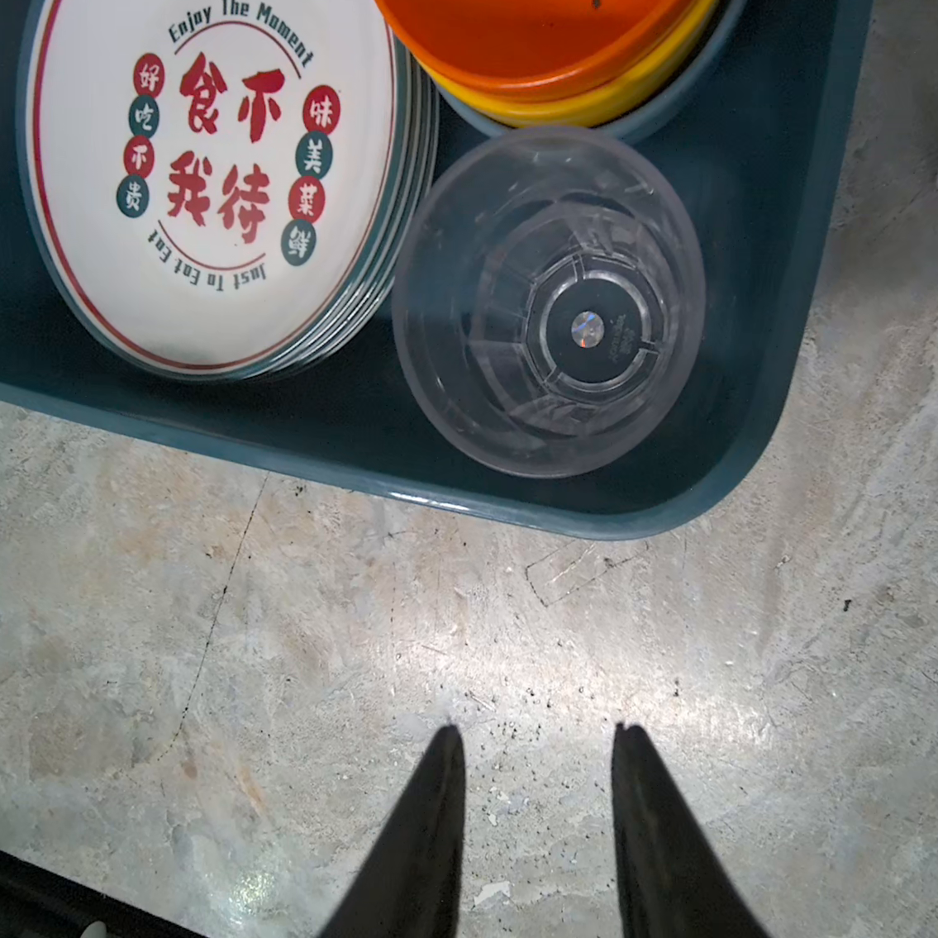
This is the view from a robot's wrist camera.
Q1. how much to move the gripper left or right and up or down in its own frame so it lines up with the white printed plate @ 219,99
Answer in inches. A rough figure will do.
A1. 5 in to the left / 4 in up

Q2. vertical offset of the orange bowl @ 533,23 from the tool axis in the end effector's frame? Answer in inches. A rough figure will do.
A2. 5 in up

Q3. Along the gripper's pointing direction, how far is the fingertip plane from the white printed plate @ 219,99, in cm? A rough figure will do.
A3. Approximately 21 cm

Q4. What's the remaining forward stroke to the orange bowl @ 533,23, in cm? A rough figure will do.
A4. Approximately 16 cm

